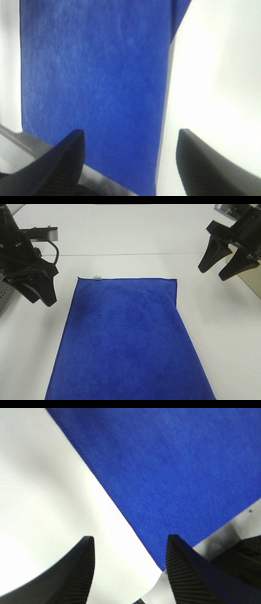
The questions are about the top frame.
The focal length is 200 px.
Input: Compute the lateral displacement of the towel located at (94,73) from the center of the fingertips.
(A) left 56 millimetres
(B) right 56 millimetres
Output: A
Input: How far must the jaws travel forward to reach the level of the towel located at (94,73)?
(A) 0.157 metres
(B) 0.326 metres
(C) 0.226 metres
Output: C
